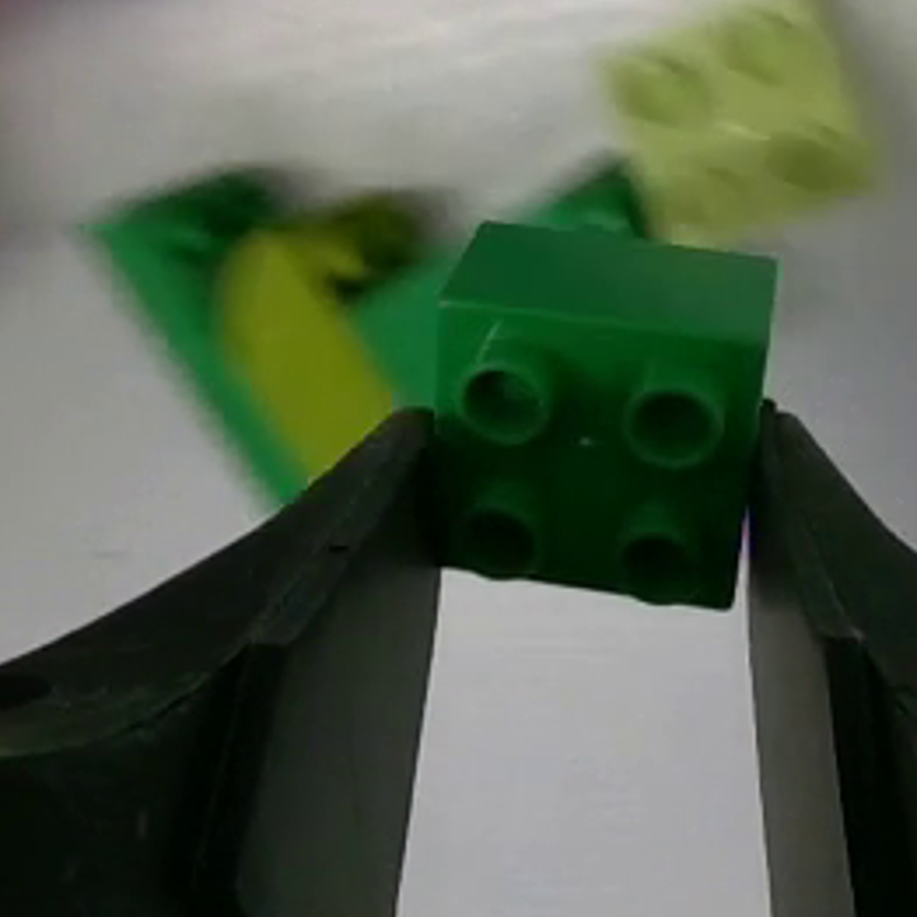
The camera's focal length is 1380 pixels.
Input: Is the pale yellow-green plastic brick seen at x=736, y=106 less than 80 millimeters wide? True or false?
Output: true
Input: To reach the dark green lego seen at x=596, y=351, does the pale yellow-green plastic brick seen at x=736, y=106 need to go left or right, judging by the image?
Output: left
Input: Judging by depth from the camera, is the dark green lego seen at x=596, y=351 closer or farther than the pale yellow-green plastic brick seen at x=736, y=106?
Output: closer
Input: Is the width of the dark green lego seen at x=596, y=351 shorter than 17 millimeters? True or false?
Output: false
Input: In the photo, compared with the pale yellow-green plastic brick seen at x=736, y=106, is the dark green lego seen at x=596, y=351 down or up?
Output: down
